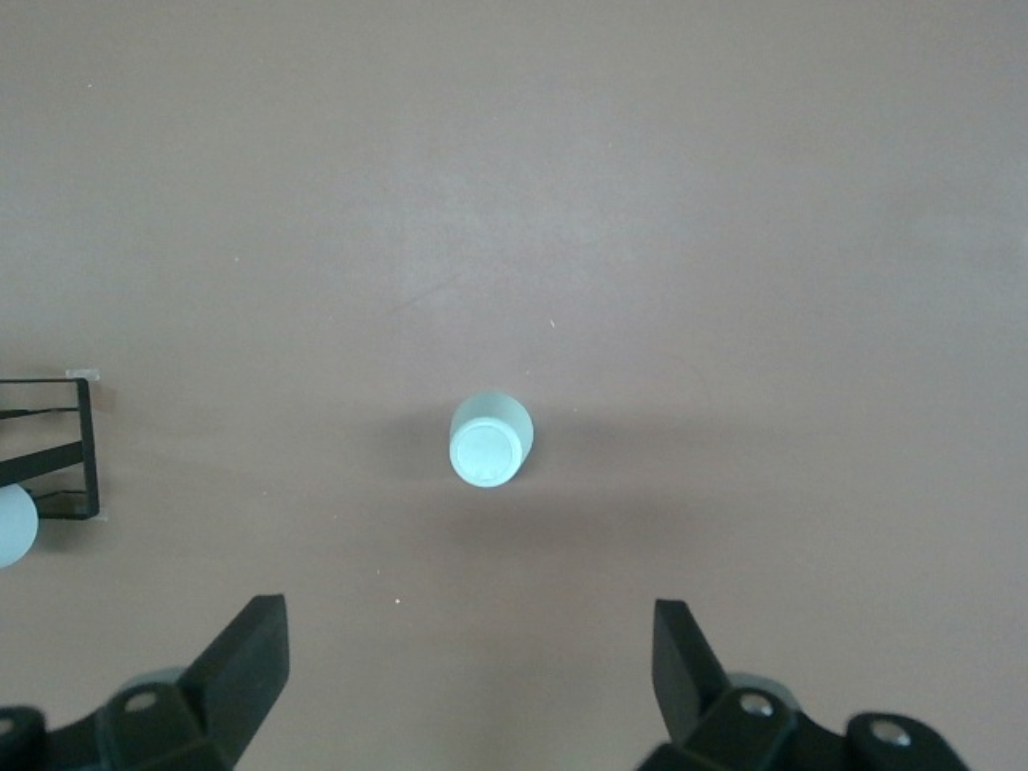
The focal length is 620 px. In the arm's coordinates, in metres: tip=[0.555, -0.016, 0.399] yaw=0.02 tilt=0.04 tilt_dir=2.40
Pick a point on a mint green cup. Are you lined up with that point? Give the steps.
Mint green cup: pixel (490, 444)
Where the gripper would land: (511, 428)
Offset right in the picture ≈ -0.015 m
Offset up in the picture ≈ -0.011 m
Picture right, in the arm's axes = (cos(yaw), sin(yaw)) = (cos(0.02), sin(0.02)) = (1.000, 0.020)
Picture up, in the arm's axes = (-sin(yaw), cos(yaw)) = (-0.020, 1.000)
Move = offset right · picture right + offset up · picture up = -0.015 · (1.000, 0.020) + (-0.011) · (-0.020, 1.000) = (-0.015, -0.011) m
Goal = tip + move = (0.555, -0.016) + (-0.015, -0.011) = (0.540, -0.027) m
Distance to move = √((-0.015)² + (-0.011)²) = 0.019 m
Lined up (within 0.02 m)? 0.019 < 0.02, so yes
